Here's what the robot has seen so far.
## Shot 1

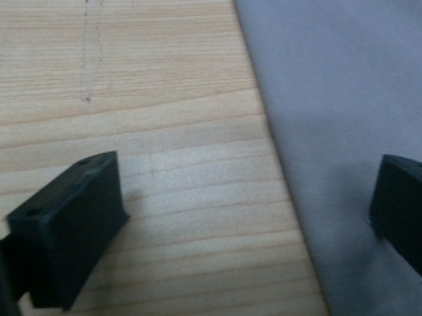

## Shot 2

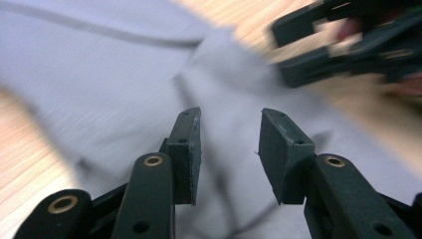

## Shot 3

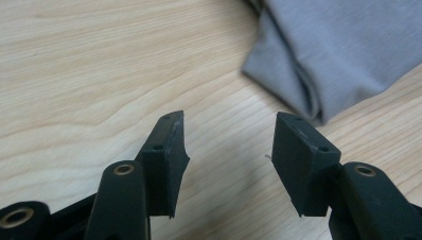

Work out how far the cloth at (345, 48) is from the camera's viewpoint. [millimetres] 150
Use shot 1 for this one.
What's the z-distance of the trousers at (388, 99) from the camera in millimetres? 118
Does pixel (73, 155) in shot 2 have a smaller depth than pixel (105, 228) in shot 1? No
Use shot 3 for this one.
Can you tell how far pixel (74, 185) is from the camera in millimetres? 110
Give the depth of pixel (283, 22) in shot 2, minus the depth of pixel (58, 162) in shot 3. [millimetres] 60
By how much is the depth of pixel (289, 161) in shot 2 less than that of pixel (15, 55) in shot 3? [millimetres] 75
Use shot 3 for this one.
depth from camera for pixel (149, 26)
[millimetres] 170
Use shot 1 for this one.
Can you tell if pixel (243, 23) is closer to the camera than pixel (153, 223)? No
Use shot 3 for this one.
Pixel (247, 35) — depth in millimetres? 170
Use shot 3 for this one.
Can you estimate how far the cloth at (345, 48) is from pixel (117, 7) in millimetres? 168
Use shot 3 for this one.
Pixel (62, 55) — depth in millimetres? 150
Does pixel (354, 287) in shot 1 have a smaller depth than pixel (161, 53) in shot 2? Yes
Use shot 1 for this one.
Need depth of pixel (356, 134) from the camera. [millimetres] 111
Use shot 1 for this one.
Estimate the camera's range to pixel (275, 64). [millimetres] 124
